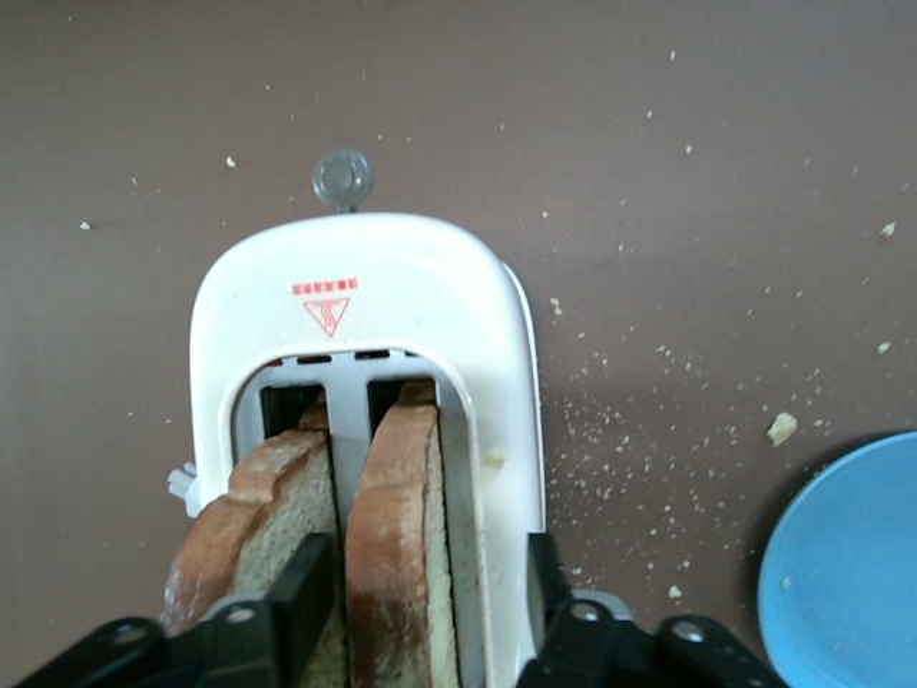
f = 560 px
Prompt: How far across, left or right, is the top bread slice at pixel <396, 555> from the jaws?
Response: 0.5 cm left, more or less.

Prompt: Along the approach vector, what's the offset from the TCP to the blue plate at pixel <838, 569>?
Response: Still 16.0 cm.

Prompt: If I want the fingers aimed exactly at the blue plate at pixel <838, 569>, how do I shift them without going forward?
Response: Correction is 23.6 cm right and 8.4 cm down.

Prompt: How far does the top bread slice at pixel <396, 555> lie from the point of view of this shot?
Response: Its depth is about 12.9 cm.

